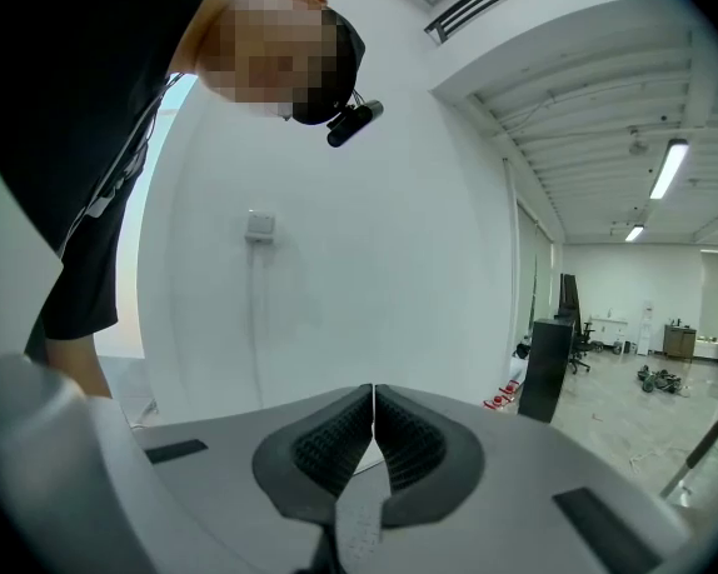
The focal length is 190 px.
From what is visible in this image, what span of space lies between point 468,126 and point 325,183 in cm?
136.1

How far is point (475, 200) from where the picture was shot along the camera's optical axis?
1073 mm

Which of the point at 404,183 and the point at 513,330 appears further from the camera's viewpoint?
the point at 513,330

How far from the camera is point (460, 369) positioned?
104.2 centimetres

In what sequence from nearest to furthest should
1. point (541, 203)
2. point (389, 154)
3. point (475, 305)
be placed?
point (389, 154)
point (475, 305)
point (541, 203)

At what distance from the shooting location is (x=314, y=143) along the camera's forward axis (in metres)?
0.591

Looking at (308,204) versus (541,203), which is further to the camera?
(541,203)

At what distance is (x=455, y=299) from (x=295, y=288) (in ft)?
2.749

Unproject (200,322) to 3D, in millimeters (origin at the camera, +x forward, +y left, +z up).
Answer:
(463, 463, -98)

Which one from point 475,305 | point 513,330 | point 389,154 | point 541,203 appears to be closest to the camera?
point 389,154

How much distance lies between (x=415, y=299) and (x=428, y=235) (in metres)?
0.315

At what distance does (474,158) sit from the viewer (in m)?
1.085

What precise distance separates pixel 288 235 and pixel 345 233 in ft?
0.654

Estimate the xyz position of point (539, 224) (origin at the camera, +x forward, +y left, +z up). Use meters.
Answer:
(2.399, -3.145, 1.142)

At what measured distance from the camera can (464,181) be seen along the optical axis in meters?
1.010

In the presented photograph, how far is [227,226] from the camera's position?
1.612 feet

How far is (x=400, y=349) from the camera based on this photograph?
79.2 cm

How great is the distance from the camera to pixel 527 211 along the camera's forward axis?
6.809 feet

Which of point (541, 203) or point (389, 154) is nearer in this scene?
point (389, 154)

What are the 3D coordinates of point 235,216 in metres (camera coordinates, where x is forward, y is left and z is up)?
(0.501, 0.370, 0.210)

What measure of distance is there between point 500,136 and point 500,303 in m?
1.422

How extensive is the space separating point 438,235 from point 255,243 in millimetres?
804

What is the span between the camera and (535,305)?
255.5 centimetres
